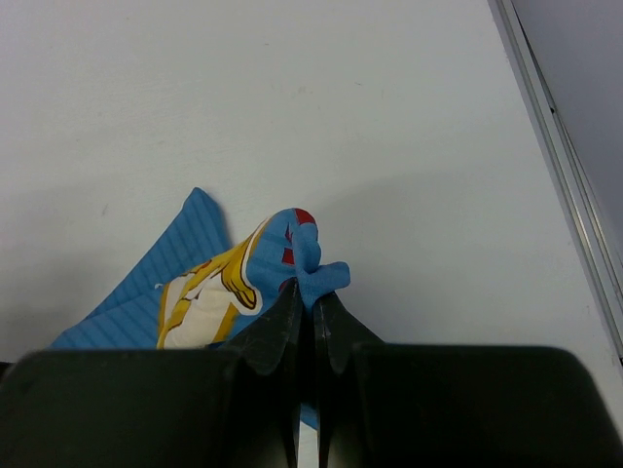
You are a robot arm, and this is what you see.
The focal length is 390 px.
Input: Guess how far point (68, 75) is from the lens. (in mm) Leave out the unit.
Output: 453
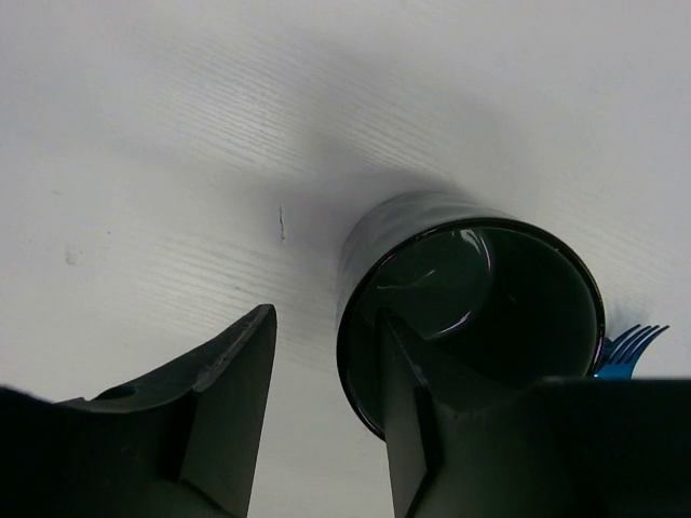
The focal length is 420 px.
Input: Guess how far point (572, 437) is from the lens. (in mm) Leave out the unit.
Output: 32
